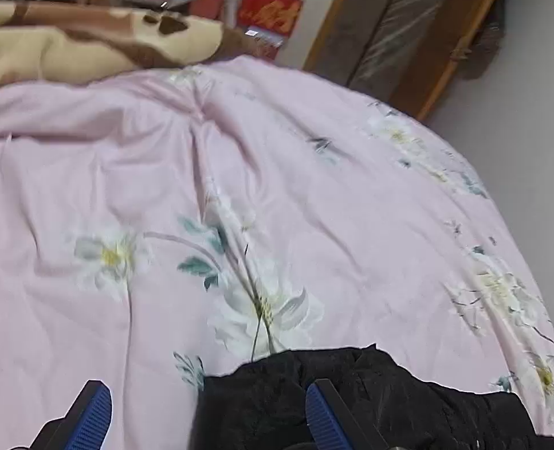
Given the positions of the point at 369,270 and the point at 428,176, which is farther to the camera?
the point at 428,176

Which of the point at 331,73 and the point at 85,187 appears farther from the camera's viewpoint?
the point at 331,73

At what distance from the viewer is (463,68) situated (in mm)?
2216

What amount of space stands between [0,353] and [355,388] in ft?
1.034

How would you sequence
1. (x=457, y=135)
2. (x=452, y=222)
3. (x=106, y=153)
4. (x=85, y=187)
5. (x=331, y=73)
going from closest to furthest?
(x=85, y=187), (x=106, y=153), (x=452, y=222), (x=457, y=135), (x=331, y=73)

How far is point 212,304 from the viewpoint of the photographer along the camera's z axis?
1.137 ft

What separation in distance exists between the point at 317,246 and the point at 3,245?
1.292ft

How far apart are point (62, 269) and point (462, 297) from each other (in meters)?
0.595

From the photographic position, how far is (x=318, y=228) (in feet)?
1.677

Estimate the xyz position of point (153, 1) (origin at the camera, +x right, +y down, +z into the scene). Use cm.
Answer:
(-52.2, -112.6, 139.5)

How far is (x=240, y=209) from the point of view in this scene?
0.467m

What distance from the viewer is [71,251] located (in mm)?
321

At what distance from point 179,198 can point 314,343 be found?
24.3cm

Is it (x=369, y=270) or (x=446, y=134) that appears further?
(x=446, y=134)

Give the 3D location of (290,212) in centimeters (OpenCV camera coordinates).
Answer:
(1.9, -1.8, 51.4)

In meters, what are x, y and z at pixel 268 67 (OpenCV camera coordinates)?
(-0.007, -0.459, 0.957)

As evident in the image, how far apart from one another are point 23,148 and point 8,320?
0.276 meters

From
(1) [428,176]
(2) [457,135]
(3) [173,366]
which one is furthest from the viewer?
(2) [457,135]

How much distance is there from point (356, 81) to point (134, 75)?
2656mm

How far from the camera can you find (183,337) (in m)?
0.299

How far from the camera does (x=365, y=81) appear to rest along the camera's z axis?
290.0 cm

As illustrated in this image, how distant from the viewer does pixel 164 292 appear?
12.62 inches

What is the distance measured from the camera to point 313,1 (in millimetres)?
2227
